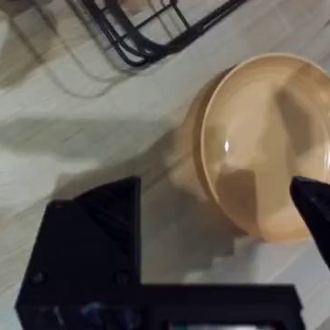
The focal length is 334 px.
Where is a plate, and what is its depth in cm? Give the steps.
Position in the image: (281, 142)
Edge pixels: (224, 213), (324, 71)
Size in pixels = √((324 − 224)² + (213 − 71)²) = 174 px
Real size ≈ 17.4 cm
Distance = focal length × real size / size in pixels = 334 × 17.4 / 174 = 33.4 cm
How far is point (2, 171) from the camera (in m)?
0.267
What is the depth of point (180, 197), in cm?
30.7
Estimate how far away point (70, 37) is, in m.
0.288
